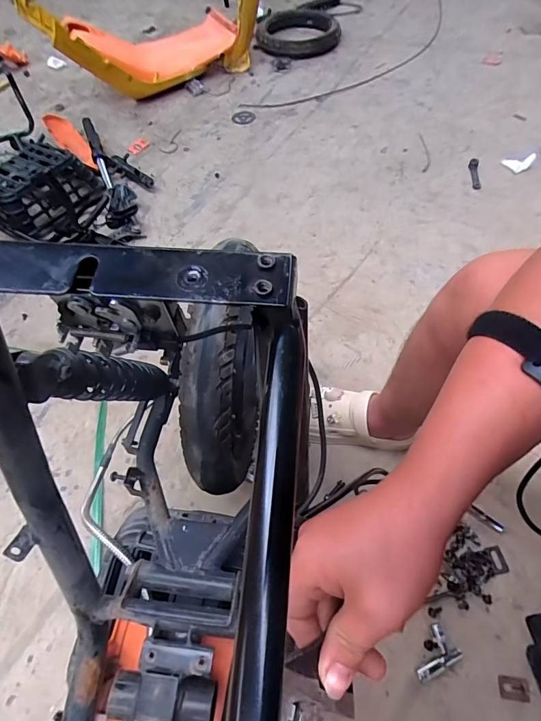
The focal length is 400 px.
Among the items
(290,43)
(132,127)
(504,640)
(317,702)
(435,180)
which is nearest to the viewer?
(317,702)

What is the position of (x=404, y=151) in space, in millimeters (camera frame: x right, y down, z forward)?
(429, -667, 1280)

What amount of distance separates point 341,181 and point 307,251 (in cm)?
31.8

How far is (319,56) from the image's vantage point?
158.8 centimetres

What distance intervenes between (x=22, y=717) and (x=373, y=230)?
48.22 inches

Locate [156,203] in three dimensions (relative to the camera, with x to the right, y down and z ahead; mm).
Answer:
(-340, -471, 1199)

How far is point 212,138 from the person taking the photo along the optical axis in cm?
135.4

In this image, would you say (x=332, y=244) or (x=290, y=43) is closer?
(x=332, y=244)

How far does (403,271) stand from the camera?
3.358 feet

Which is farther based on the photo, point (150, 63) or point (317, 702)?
point (150, 63)

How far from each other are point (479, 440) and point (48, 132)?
61.91 inches

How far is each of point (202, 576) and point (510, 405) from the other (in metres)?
0.363

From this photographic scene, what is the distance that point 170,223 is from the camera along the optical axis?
45.79 inches

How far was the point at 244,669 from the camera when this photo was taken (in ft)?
0.578

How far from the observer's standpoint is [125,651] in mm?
479

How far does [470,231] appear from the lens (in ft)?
3.588

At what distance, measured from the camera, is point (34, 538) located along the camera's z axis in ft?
1.138

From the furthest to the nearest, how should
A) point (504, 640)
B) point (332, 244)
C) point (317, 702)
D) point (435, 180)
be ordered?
1. point (435, 180)
2. point (332, 244)
3. point (504, 640)
4. point (317, 702)

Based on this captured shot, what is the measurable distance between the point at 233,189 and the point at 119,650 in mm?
1135

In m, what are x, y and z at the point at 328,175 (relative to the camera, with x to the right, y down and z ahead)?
(0.178, -0.565, 1.224)

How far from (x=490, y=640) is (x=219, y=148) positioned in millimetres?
1423

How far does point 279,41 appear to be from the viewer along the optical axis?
159.3cm
